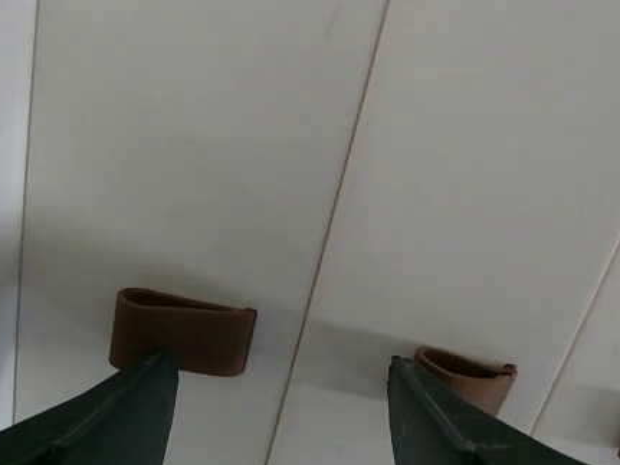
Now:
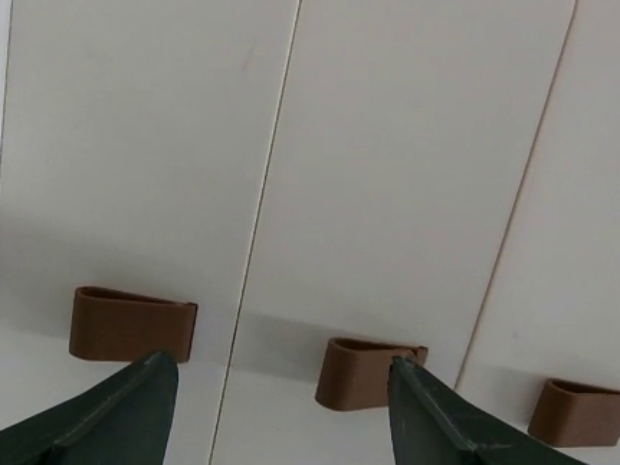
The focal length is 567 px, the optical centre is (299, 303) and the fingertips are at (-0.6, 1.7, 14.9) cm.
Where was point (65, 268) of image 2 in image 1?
[105, 271]
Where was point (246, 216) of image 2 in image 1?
[316, 216]
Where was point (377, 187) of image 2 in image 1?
[475, 184]
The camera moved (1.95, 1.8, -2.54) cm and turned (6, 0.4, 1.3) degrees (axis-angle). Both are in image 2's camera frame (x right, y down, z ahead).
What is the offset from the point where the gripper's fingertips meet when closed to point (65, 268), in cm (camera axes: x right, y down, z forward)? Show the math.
In image 1: (105, 271)
Lens distortion: small
Corrected for the turn = (105, 271) rotated by (-6, -0.4, -1.3) degrees = (101, 335)
Shift in y = 335 − 268 = 67 px
Pixels from centre = 335 − 303 = 32 px
Depth = (focal length × move down − pixels from centre × move ahead) ÷ shift = (567 × 1.8 − 32 × (-2.54)) ÷ 67 = (1020.6 − (-81.28)) ÷ 67 = 1101.88 ÷ 67 = 16.4 cm
Right of the camera = (x − centre x) × depth ÷ focal length = (65 − 299) × 16.4 ÷ 567 = -6.8 cm
Down from the camera = (y − centre y) × depth ÷ focal length = (268 − 303) × 16.4 ÷ 567 = -1.0 cm
From the fingertips = (right, down, depth) − fingertips = (-6.8, -1.0, 16.4) − (-0.6, 1.7, 14.9) = (-6.2, -2.7, 1.5) cm
Between the fingers? no
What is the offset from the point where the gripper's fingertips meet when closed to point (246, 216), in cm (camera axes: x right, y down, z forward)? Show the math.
In image 1: (316, 216)
Lens distortion: small
Corrected for the turn = (316, 216) rotated by (-6, -0.4, -1.3) degrees = (311, 276)
Shift in x = 311 − 246 = 65 px
Pixels from centre = 311 − 299 = 12 px
Depth = (focal length × move right − pixels from centre × move ahead) ÷ shift = (567 × 1.95 − 12 × (-2.54)) ÷ 65 = (1105.65 − (-30.48)) ÷ 65 = 1136.13 ÷ 65 = 17.5 cm
Right of the camera = (x − centre x) × depth ÷ focal length = (246 − 299) × 17.5 ÷ 567 = -1.6 cm
Down from the camera = (y − centre y) × depth ÷ focal length = (216 − 303) × 17.5 ÷ 567 = -2.7 cm
From the fingertips = (right, down, depth) − fingertips = (-1.6, -2.7, 17.5) − (-0.6, 1.7, 14.9) = (-1.0, -4.4, 2.6) cm
Between the fingers? no
